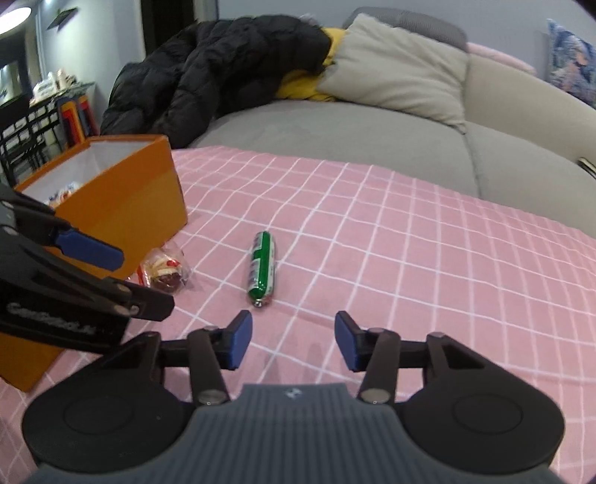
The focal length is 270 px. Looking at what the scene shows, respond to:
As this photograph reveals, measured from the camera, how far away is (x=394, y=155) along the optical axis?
1.596ft

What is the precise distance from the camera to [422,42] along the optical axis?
664mm

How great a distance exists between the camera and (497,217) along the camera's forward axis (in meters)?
0.337

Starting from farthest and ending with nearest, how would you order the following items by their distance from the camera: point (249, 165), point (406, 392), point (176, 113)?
point (176, 113) > point (249, 165) > point (406, 392)

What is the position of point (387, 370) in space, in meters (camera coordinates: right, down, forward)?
(0.025, 0.032, 0.068)

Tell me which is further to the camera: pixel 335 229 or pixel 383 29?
pixel 383 29

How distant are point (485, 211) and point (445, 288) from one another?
20.5 cm

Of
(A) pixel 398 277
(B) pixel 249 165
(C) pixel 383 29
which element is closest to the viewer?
(A) pixel 398 277

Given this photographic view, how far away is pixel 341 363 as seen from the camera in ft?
0.639

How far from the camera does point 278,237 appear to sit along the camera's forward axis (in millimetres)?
306

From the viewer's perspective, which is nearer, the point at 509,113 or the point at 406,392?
the point at 406,392

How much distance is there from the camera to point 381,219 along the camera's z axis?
325mm

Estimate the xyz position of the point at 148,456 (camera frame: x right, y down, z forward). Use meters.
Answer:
(-0.026, 0.037, 0.035)

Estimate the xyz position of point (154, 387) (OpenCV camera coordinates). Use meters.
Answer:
(-0.034, 0.033, 0.055)

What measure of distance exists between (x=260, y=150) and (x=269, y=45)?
14.50 inches

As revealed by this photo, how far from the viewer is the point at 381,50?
667 mm

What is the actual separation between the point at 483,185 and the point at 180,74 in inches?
30.06

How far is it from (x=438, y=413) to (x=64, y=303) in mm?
109

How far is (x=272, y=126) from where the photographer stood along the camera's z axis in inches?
23.54

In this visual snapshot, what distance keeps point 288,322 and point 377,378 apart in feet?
0.537

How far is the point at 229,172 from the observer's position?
1.416 ft

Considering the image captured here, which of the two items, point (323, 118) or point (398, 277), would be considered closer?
point (398, 277)

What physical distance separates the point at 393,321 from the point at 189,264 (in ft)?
0.675
